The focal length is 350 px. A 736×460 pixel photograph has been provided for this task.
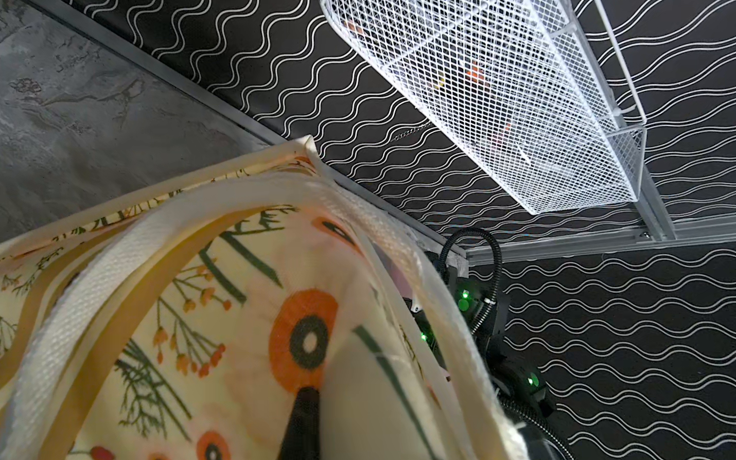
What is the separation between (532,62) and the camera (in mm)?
253

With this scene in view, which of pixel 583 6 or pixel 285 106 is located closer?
pixel 583 6

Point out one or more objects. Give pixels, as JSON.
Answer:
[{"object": "white wire-mesh basket", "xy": [483, 57]}]

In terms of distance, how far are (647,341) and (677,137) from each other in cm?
40.0

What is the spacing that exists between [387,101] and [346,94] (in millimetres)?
61

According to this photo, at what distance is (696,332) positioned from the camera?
0.712 m

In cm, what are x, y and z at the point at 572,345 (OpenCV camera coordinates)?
(44.1, 23.6, 82.7)

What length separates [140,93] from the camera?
40.2 cm

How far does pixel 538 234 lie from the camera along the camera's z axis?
0.895 m

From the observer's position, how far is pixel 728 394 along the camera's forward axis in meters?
0.662

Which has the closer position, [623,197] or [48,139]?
[48,139]

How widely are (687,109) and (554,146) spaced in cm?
29.3

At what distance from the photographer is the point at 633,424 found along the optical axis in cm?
72.3

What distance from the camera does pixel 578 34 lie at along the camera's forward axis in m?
0.368

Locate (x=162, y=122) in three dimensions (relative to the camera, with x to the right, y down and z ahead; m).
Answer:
(-0.269, -0.131, 0.418)

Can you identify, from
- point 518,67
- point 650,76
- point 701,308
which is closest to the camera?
point 518,67

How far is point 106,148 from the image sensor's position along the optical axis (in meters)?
0.366

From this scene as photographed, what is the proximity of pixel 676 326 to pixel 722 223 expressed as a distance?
0.197 meters
